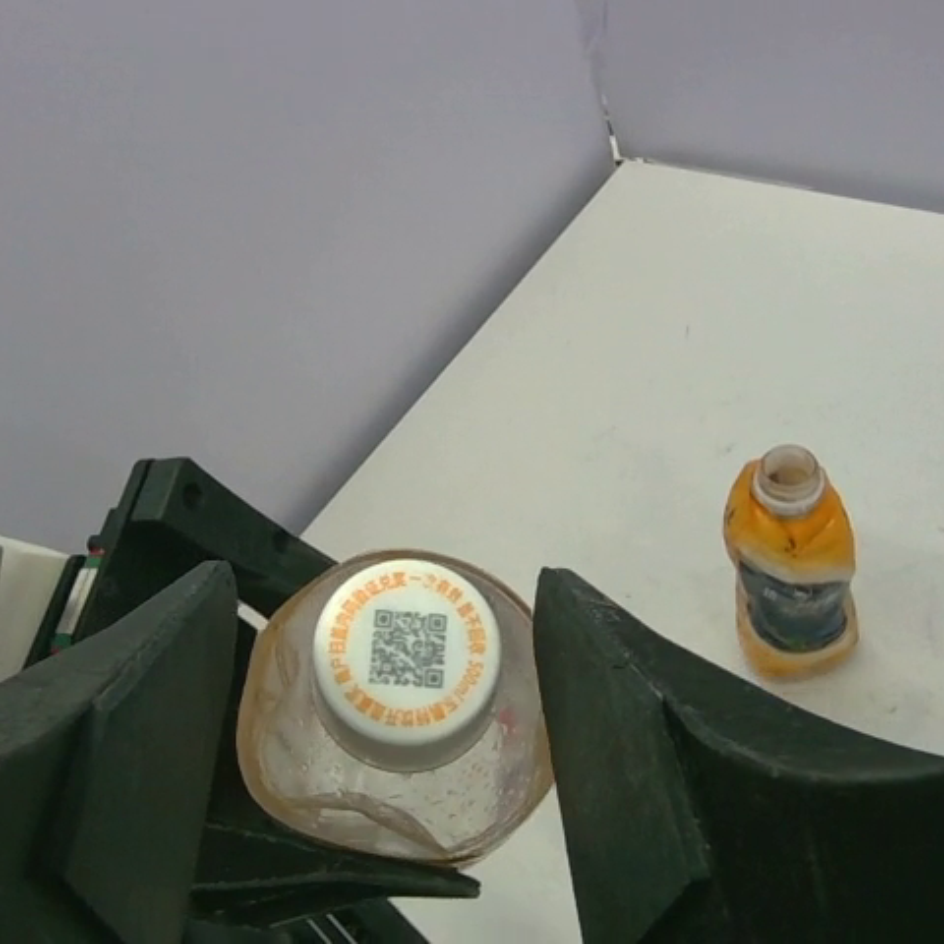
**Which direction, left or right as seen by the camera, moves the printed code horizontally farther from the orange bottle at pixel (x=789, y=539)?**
left

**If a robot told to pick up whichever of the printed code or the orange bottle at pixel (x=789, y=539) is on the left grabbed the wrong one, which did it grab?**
the orange bottle

